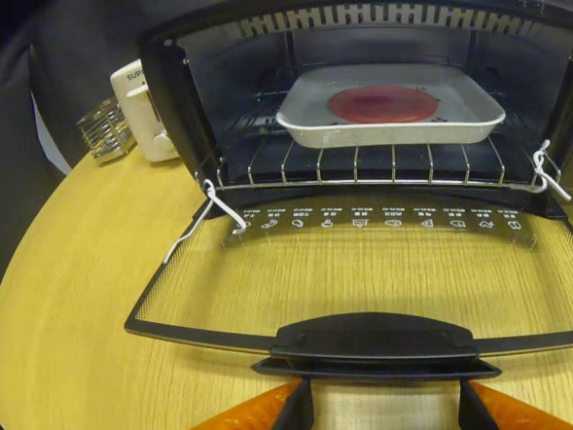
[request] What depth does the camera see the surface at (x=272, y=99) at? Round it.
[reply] It's 0.31 metres away.
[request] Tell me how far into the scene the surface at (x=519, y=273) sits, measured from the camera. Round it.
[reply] Roughly 0.16 metres from the viewpoint.
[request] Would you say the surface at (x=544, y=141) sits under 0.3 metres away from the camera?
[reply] yes
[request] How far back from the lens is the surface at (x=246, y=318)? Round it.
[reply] The depth is 0.19 metres.
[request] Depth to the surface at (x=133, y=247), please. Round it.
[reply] It's 0.28 metres away.
